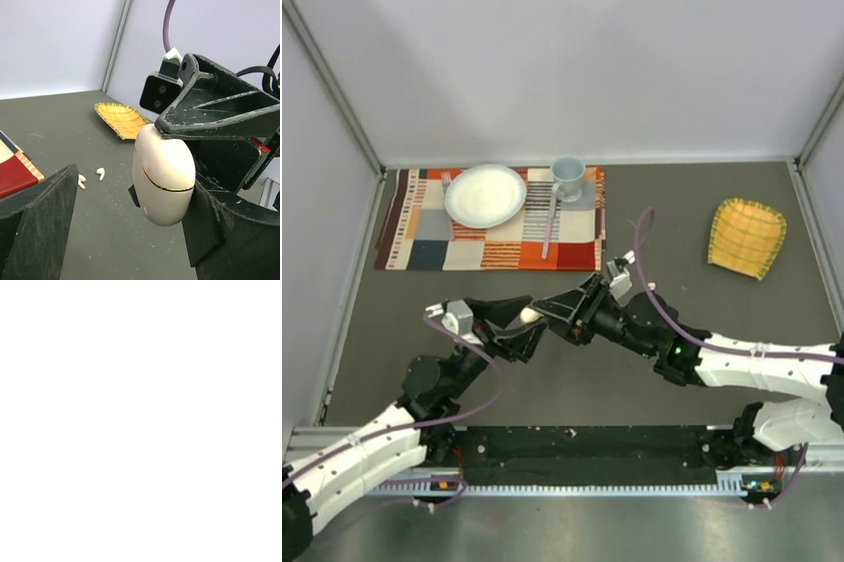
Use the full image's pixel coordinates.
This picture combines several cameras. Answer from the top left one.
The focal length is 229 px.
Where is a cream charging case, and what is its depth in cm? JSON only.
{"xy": [163, 178], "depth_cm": 10.3}
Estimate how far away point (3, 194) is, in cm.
37.5
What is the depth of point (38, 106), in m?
0.690
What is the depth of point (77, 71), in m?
0.871
